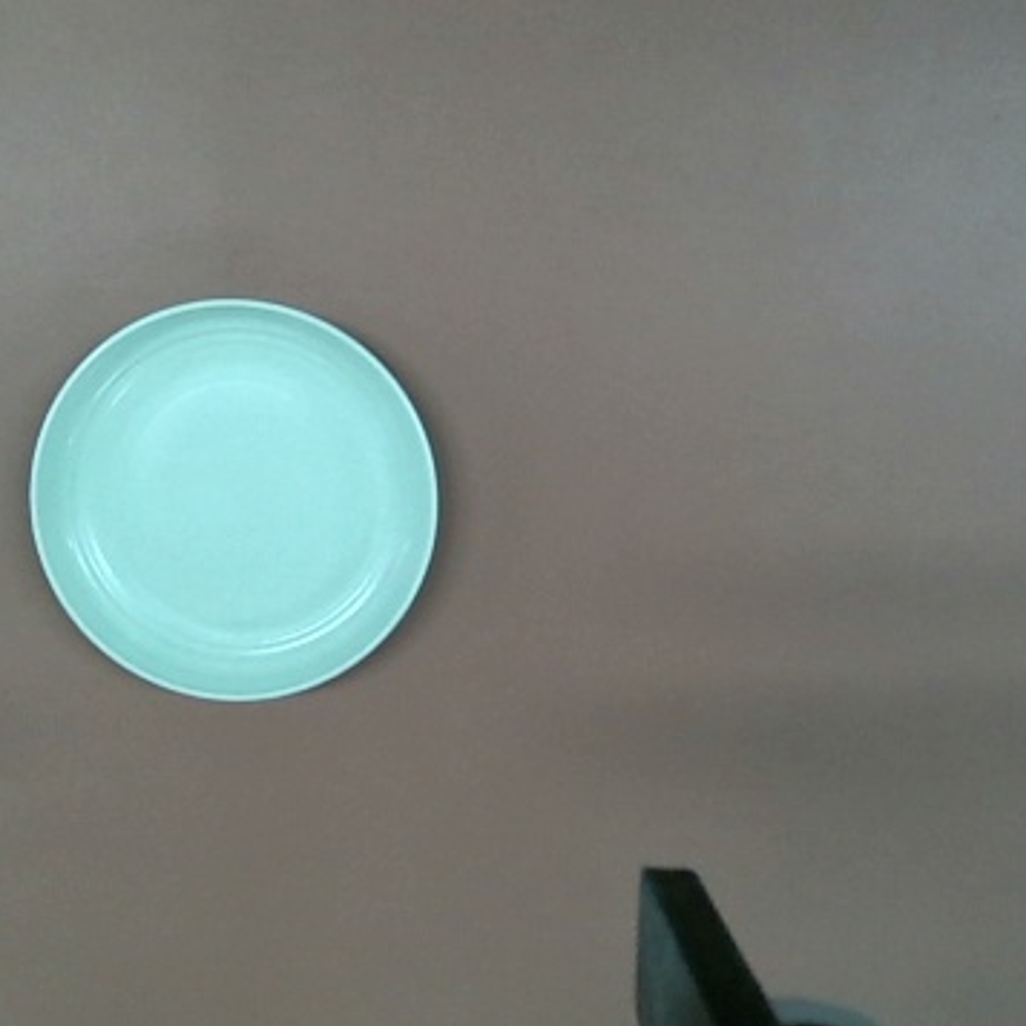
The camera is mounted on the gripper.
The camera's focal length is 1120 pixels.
Before the grasp: does the blue plate fit within a 300 mm grip aperture? Answer in JSON. -> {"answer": true}
